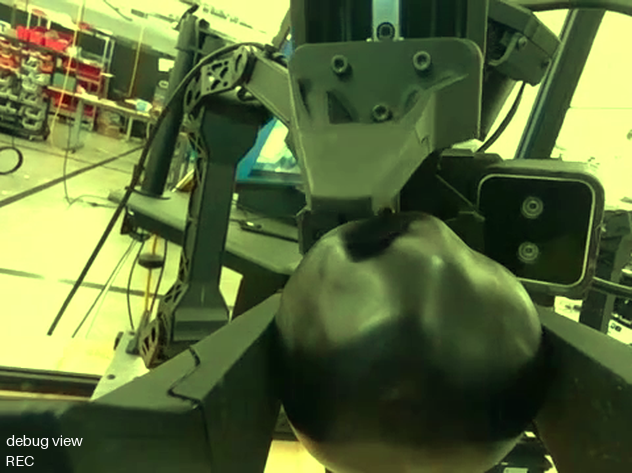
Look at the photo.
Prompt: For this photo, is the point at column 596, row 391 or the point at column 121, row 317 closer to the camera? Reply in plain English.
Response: The point at column 596, row 391 sits closer.

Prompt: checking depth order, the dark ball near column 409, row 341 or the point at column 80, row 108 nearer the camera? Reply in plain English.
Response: The closer one is the dark ball near column 409, row 341.

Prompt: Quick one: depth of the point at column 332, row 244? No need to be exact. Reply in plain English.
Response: That's 0.1 metres.

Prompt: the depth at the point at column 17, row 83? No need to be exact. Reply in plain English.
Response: It's 4.4 metres away.

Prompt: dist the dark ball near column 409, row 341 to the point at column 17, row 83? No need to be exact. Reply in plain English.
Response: Approximately 5.4 metres.

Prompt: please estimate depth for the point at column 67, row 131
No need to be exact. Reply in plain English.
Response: Its depth is about 4.9 metres.

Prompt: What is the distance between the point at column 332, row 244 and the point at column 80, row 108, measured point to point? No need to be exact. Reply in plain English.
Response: About 5.3 metres apart.

